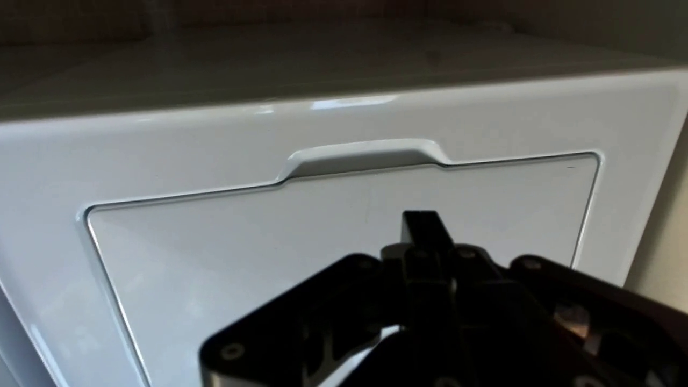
Depth estimate for the handhold notch at (360,162), please. (in mm)
=> Approximately 374 mm.
Using depth, how far is the handhold notch at (360,162) from the point at (586,140) in mm?
=> Straight line: 228 mm.
Is it the point at (30,23) or the point at (586,140) that's closer to the camera?
=> the point at (586,140)
Depth-wise, which is further back, the point at (189,22) or the point at (195,201)?
=> The point at (189,22) is deeper.
Measure the point at (124,144) to the point at (30,23), straight line. (in mm)
=> ~1051 mm
The point at (151,219) — depth in mm?
=> It's 356 mm away.
I'm trying to figure out if the point at (124,144) or the point at (58,353) is closer to the camera. Which?
=> Looks like the point at (124,144).
how far away is the point at (195,201) from the point at (189,22)
(in mm)
=> Just about 920 mm.
